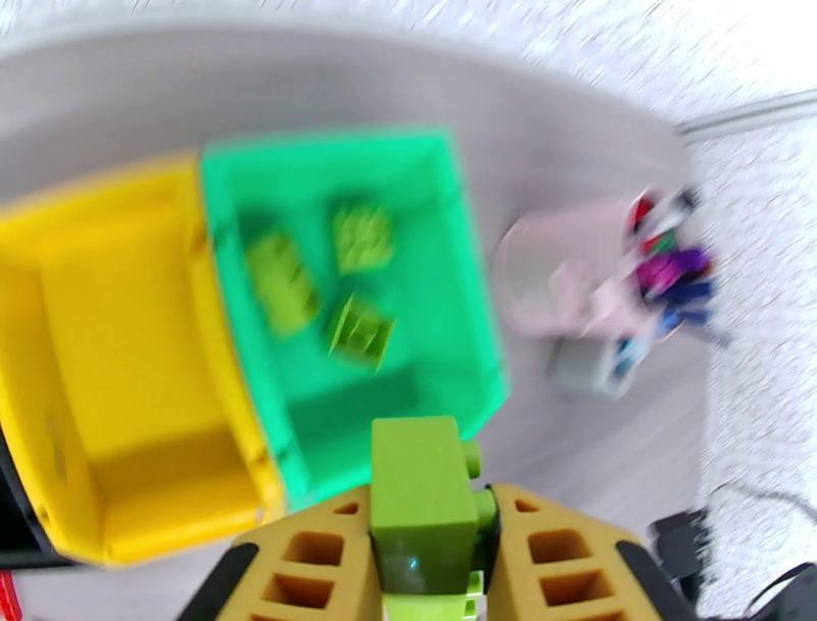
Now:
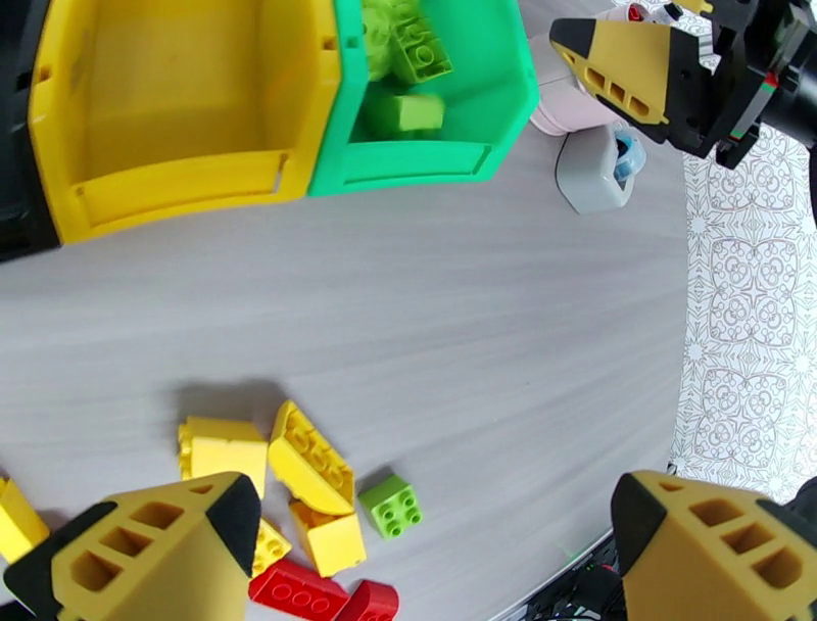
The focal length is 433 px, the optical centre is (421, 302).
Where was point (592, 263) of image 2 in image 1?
[593, 433]
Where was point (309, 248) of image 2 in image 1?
hidden
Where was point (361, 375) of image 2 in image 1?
hidden
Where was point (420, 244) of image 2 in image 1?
hidden
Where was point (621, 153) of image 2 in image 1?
[621, 350]
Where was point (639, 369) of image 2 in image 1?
[647, 496]
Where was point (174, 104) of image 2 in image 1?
[155, 430]
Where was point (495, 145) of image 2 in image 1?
[465, 430]
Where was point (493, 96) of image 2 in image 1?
[461, 384]
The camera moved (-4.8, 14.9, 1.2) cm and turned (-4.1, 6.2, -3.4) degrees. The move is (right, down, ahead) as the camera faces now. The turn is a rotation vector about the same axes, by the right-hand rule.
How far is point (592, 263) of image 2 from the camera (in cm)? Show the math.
Match in image 1: (593, 433)
Lens distortion: too large to triangulate
Depth ~ 39.9 cm
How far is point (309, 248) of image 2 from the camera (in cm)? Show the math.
Match in image 1: hidden, so can't triangulate
Depth ~ 22.9 cm
